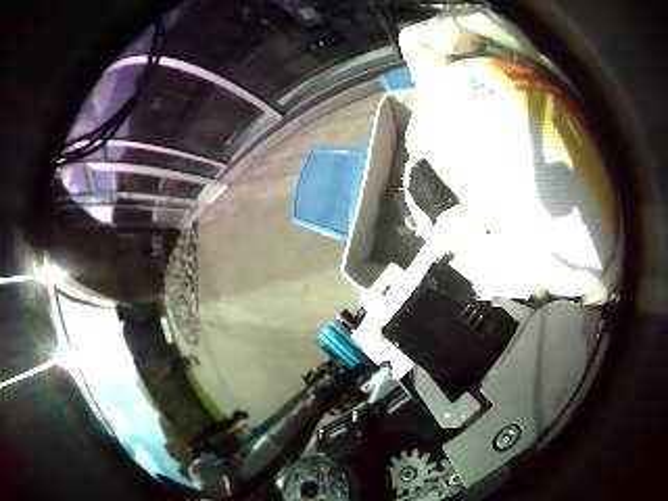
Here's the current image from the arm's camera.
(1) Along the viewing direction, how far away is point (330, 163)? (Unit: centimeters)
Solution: 80.3 cm
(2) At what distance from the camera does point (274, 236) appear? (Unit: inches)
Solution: 64.7 in
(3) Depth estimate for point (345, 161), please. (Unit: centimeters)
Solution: 76.3 cm
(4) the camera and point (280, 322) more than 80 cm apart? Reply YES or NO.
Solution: YES
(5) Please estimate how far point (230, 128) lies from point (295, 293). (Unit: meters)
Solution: 2.000 m
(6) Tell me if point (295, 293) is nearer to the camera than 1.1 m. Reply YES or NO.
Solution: NO
